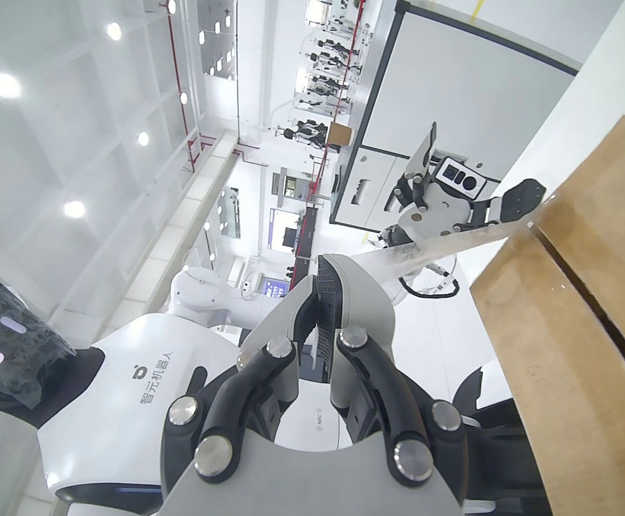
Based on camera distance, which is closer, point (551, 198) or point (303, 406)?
point (551, 198)

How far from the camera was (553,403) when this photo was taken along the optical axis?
0.726ft

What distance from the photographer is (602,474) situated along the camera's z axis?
17.1 centimetres

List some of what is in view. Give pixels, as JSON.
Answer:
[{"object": "clear tape strip", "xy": [436, 245]}]

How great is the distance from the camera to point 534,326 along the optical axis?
0.26 m

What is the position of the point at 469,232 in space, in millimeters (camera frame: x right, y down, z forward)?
(175, -26, 291)

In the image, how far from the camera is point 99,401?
35.5cm

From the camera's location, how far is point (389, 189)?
37.21 inches

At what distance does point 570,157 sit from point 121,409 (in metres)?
0.78

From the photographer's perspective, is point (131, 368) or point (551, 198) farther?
point (131, 368)

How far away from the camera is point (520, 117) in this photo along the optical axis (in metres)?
0.73

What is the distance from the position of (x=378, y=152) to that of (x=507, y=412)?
0.83m

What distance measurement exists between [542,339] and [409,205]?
0.18 m

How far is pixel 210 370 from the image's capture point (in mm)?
420

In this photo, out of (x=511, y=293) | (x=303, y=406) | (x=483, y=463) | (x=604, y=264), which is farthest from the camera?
(x=483, y=463)

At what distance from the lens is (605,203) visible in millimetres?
218

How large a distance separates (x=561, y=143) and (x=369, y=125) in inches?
18.54

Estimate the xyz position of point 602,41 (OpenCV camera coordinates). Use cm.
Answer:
(47.8, -35.9, 37.4)
